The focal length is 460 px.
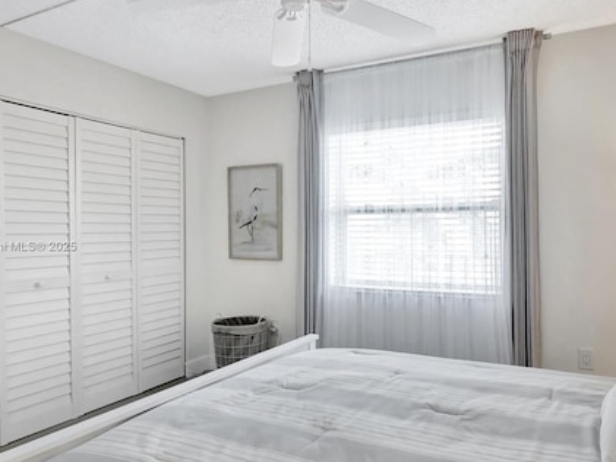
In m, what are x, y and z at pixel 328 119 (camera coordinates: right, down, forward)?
(0.17, -0.85, 3.55)

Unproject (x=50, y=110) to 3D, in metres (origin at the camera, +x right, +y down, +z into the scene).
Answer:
(-1.64, -0.77, 3.21)

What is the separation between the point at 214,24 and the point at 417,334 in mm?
2355

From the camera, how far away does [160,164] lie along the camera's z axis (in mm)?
3900

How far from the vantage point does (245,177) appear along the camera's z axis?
13.3 ft

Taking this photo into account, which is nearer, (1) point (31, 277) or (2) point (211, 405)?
(2) point (211, 405)

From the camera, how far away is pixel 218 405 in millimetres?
1577

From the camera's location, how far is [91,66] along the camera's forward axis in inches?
135

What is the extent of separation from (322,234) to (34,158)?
1.92 m

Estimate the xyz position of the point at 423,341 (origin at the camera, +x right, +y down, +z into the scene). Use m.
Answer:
(0.81, 0.77, 3.12)

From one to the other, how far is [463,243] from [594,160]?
36.8 inches

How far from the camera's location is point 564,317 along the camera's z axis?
8.94 feet

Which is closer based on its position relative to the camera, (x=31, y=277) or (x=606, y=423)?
(x=606, y=423)

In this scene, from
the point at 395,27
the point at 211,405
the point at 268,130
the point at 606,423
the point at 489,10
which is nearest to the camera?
the point at 606,423

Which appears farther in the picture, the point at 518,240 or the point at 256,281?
the point at 256,281

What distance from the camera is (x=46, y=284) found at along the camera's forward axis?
3.15 m

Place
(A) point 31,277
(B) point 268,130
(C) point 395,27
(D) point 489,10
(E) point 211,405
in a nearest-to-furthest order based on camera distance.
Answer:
(E) point 211,405 → (C) point 395,27 → (D) point 489,10 → (A) point 31,277 → (B) point 268,130

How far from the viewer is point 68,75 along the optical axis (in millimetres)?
3300

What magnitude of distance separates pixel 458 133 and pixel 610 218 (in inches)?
42.4

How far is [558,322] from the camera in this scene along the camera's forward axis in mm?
2740

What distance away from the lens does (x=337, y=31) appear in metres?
2.86

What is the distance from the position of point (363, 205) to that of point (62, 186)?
2025 mm

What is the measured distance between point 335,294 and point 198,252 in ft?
4.73
